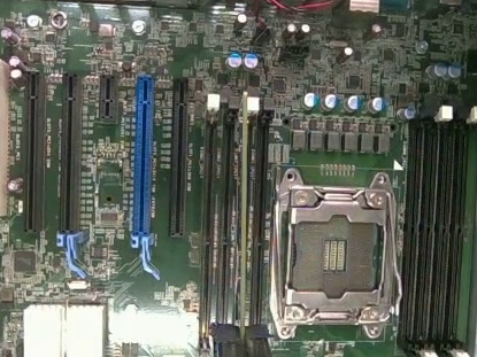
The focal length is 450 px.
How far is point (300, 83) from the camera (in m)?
0.272
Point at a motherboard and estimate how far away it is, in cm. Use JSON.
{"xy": [168, 175], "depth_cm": 26.7}
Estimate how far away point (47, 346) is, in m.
0.257
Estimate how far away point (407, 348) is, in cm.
27.6
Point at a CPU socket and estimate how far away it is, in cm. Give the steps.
Location: (333, 232)
Edge pixels: (335, 187), (335, 323)
Size in the image = 323 − 187 = 136 px
Physical size ≈ 8.3 cm
Depth = focal length × physical size / size in the image = 450 × 8.3 / 136 = 27.5 cm
